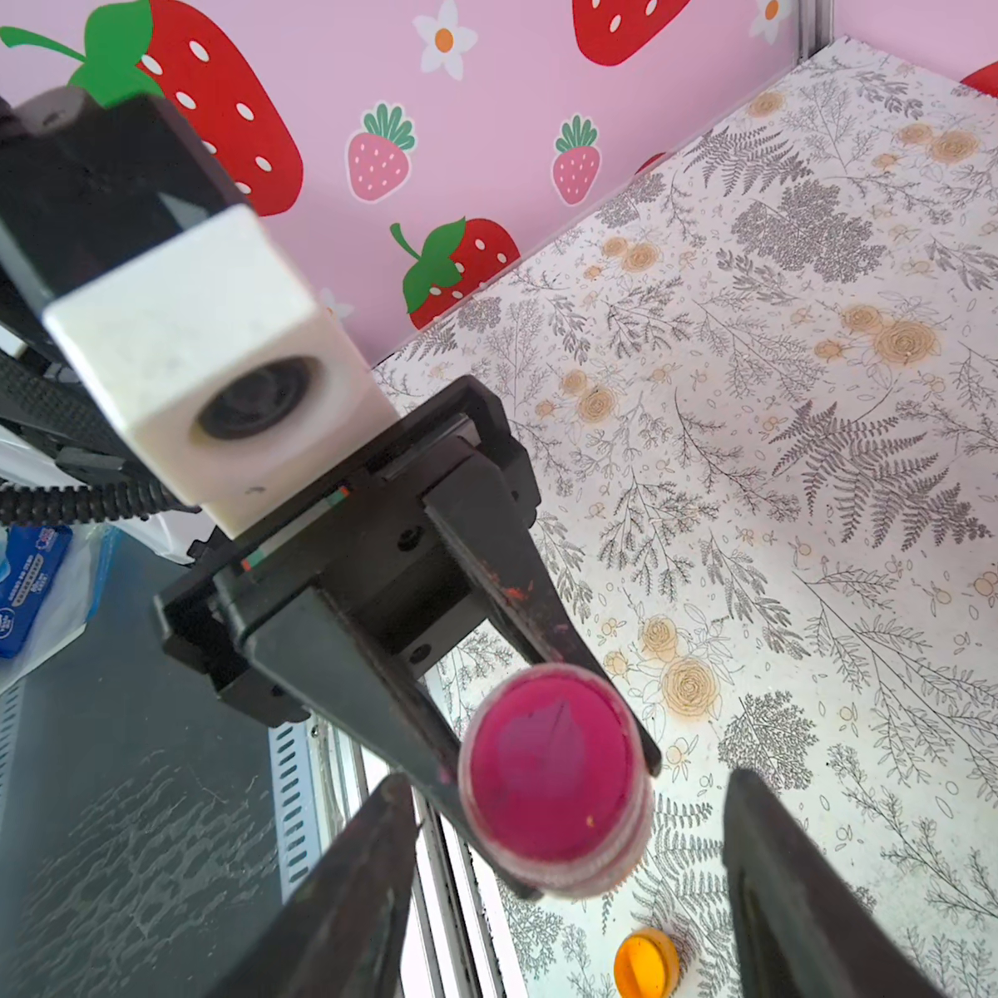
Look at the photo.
tool-frame planar gripper move to the pink jar at x=554, y=781	0.1 in to the left; 0.2 in up
